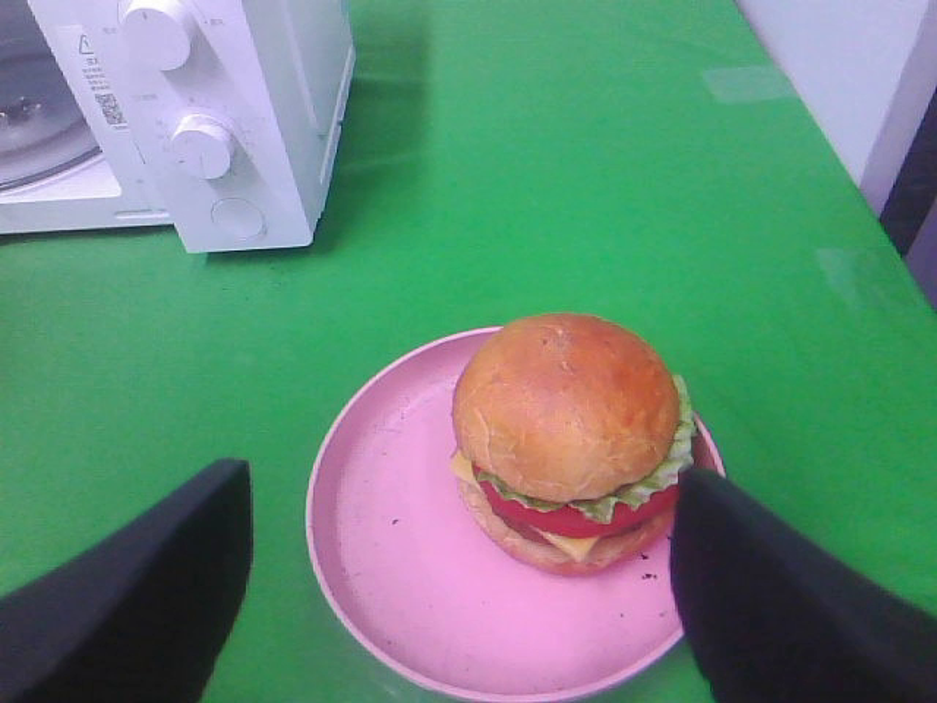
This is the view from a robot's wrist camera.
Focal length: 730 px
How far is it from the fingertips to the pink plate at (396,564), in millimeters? Around 279 millimeters, I'd say.
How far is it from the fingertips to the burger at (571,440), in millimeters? Around 210 millimeters, I'd say.
